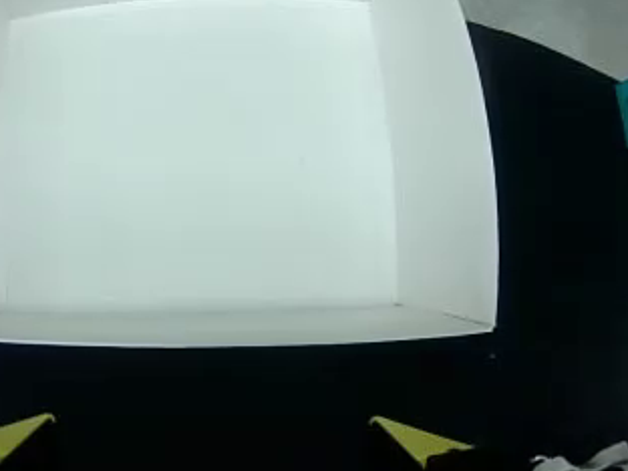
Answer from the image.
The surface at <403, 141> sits 0.36 m from the camera.
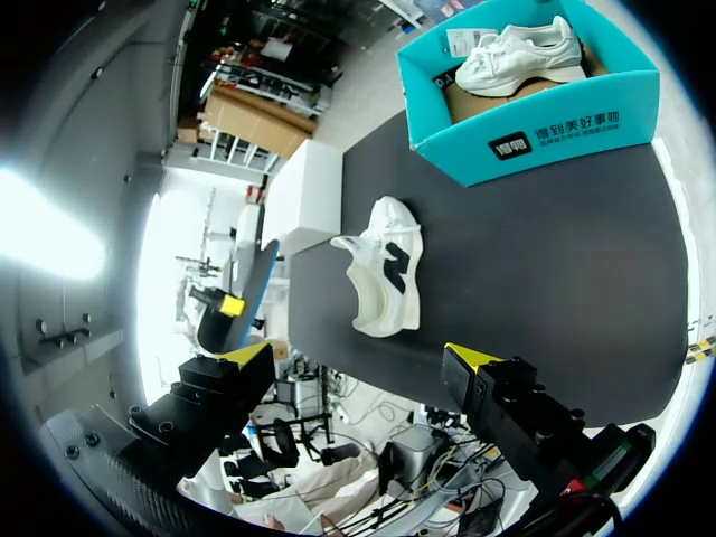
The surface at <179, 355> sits 3.09 m from the camera.
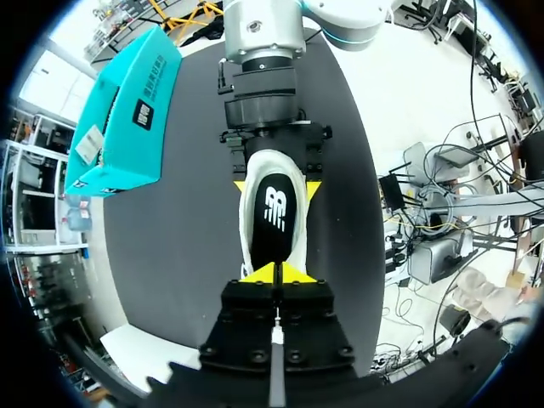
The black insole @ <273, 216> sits 0.23 m from the camera.
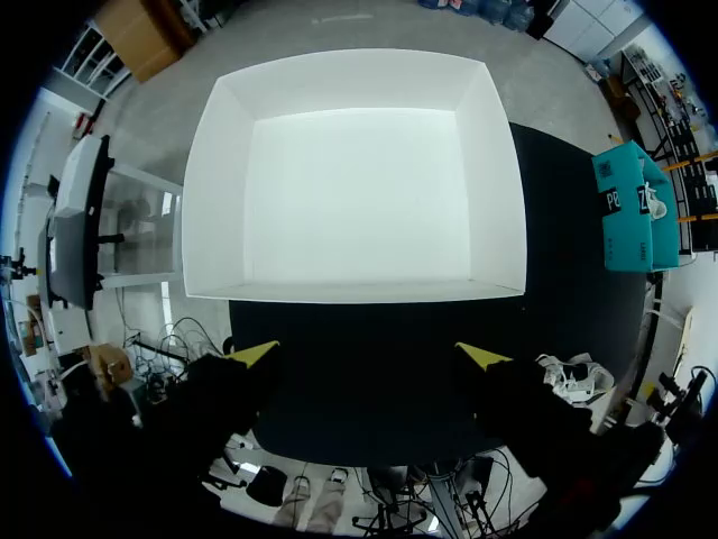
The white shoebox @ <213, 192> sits 0.26 m from the camera.
